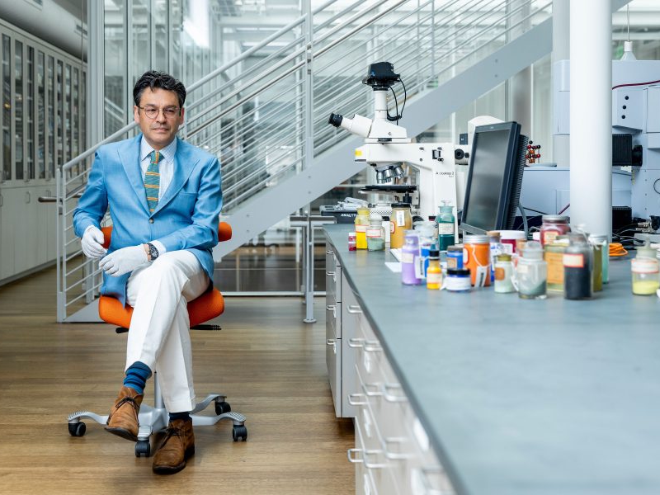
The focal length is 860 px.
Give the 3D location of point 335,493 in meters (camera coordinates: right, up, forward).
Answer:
(0.02, -0.73, 2.55)

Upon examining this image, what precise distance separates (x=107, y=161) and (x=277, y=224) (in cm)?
370

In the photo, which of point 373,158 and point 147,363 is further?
point 373,158

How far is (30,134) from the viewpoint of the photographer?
27.7 feet

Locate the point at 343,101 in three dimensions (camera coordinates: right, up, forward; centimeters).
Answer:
(9, 97, 576)

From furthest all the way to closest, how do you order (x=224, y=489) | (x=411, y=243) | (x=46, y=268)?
(x=46, y=268)
(x=224, y=489)
(x=411, y=243)

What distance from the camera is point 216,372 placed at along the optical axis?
4128 mm

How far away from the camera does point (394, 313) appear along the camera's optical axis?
1612 mm

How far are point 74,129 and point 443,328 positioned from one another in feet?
30.8

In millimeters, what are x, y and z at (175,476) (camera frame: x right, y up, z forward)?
(-489, -724, 2725)

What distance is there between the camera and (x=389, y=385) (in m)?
1.33

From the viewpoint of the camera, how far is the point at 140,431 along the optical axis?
116 inches

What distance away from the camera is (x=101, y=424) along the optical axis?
3.21 meters

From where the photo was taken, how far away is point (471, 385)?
108 centimetres

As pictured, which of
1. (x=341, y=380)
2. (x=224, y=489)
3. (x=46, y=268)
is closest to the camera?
(x=224, y=489)

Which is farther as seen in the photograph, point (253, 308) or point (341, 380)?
point (253, 308)

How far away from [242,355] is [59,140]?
584cm

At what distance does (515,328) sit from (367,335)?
41 centimetres

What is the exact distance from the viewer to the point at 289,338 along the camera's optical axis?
4.96m

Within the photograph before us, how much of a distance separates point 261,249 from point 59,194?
1.77m

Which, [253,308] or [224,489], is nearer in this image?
[224,489]

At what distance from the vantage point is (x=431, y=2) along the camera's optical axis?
6149 mm

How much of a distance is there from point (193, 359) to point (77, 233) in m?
1.58
